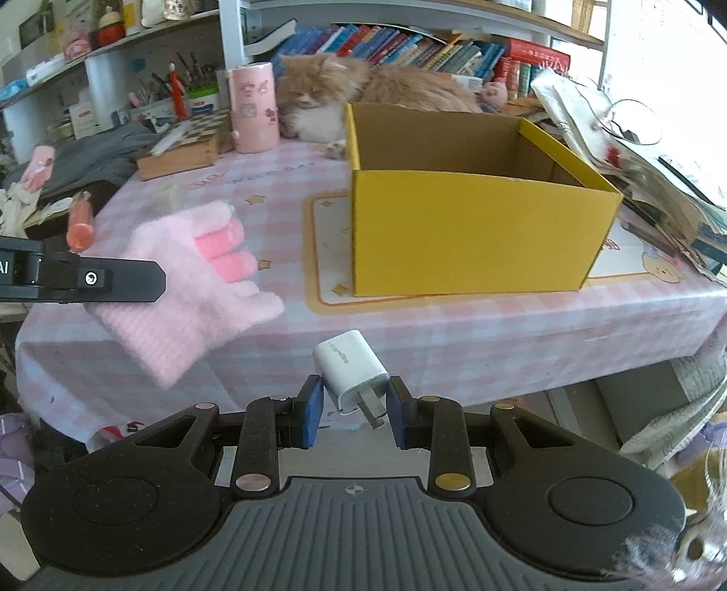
Is the orange cat near (x=346, y=91) located more distant from the camera compared to the yellow box near (x=477, y=227)? Format: JSON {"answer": true}
What's the z-distance of the orange tube near (x=81, y=223) from the camera? I need it in mm. Format: JSON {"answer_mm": 343}
What's the distance to point (x=416, y=306) from the camera position? I need it in mm. Format: JSON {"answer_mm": 286}
Say which is more distant from the camera: the pink cylinder near (x=252, y=109) or the white plug charger near (x=348, y=368). Format: JSON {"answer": "pink cylinder"}
What's the length of the vector from the orange tube near (x=81, y=223) to point (x=389, y=187)? I need it in mm. Format: JSON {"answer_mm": 413}
